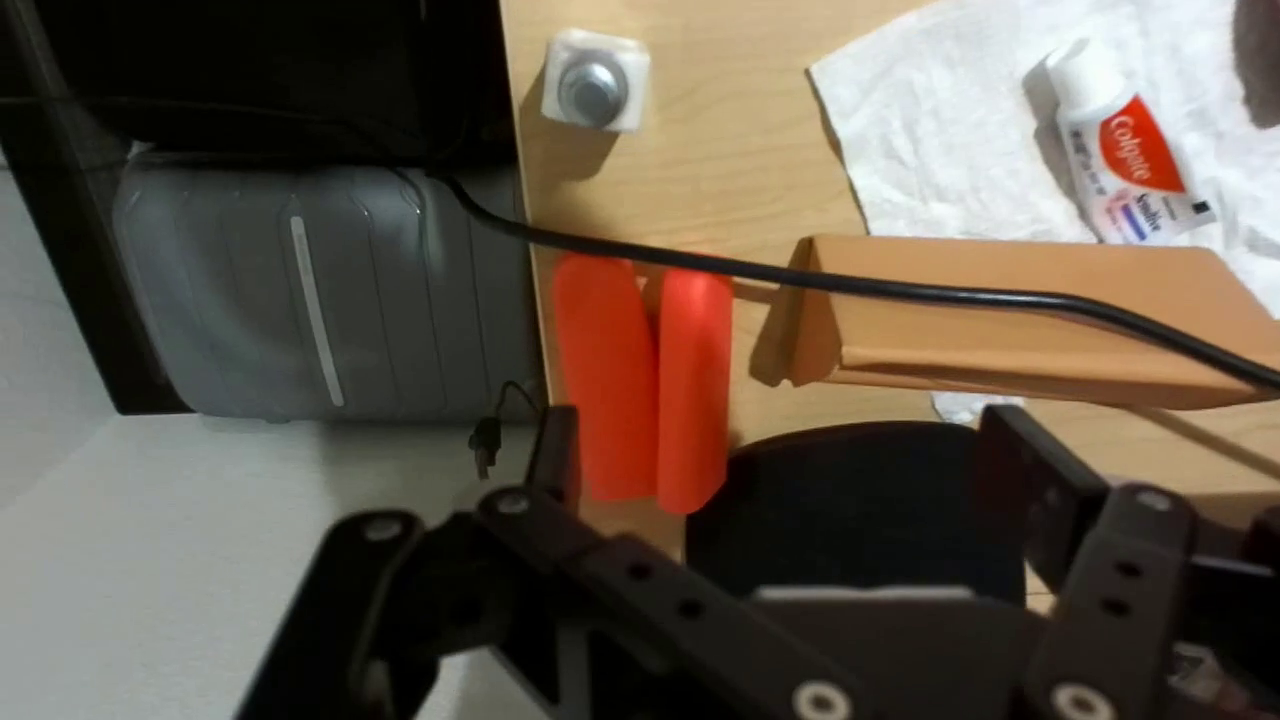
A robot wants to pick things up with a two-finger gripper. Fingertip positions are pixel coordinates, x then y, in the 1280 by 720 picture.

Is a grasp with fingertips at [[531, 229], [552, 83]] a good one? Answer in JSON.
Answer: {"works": false, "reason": "finger_hits_object"}

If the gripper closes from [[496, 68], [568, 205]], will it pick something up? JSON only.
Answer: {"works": false, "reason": "slips"}

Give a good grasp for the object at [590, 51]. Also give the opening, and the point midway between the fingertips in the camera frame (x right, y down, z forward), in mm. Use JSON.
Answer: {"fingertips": [[589, 148], [609, 0]], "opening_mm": 47, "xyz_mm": [-16, -96, 248]}

